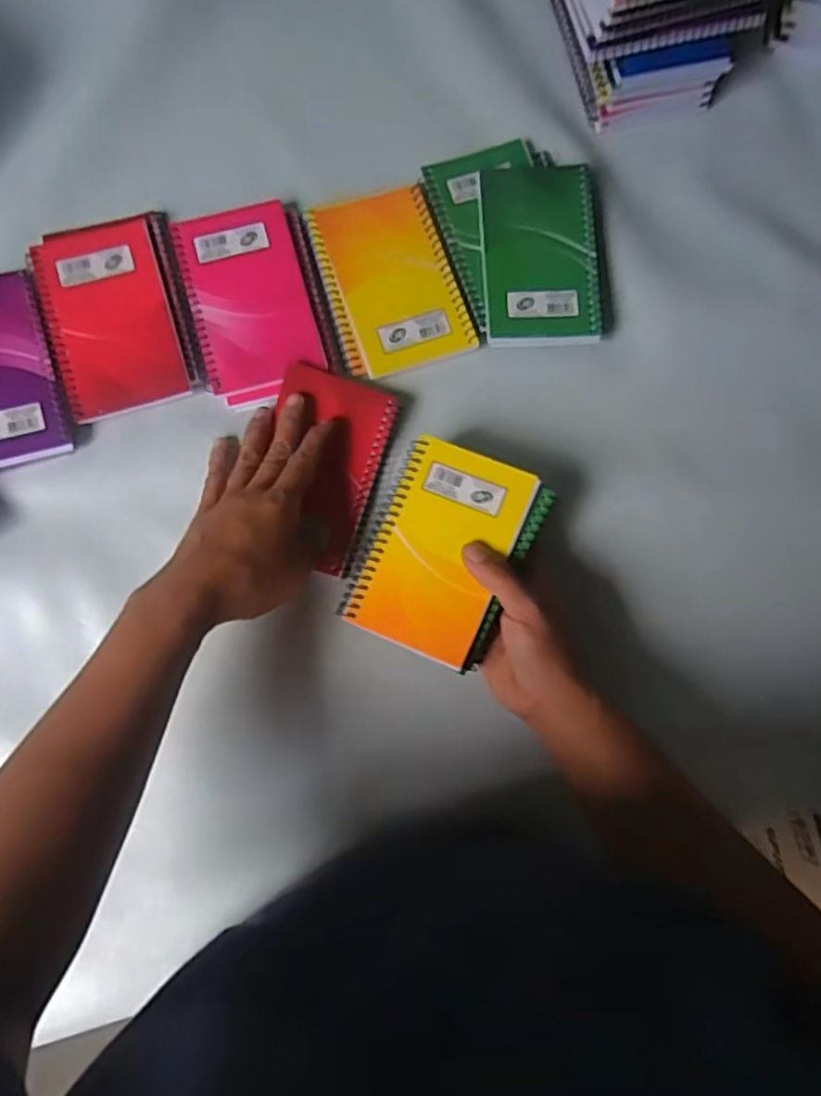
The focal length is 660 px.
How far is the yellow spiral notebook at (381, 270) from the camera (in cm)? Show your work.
Opposite edges: (360, 198), (416, 367)
True size ≈ 12.7 cm
Size in pixels = √((416 − 360)² + (367 − 198)²) = 178 px
Depth = focal length × true size / size in pixels = 660 × 12.7 / 178 = 47.1 cm
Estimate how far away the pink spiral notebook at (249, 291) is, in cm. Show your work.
Opposite edges: (222, 211), (271, 399)
True size ≈ 13.6 cm
Size in pixels = √((271 − 222)² + (399 − 211)²) = 194 px
Depth = focal length × true size / size in pixels = 660 × 13.6 / 194 = 46.3 cm
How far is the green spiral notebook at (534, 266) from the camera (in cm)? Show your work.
Opposite edges: (535, 165), (545, 344)
True size ≈ 12.9 cm
Size in pixels = √((545 − 535)² + (344 − 165)²) = 179 px
Depth = focal length × true size / size in pixels = 660 × 12.9 / 179 = 47.6 cm
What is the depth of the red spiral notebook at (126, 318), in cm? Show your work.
Opposite edges: (94, 225), (139, 407)
True size ≈ 13.0 cm
Size in pixels = √((139 − 94)² + (407 − 225)²) = 187 px
Depth = focal length × true size / size in pixels = 660 × 13.0 / 187 = 45.9 cm
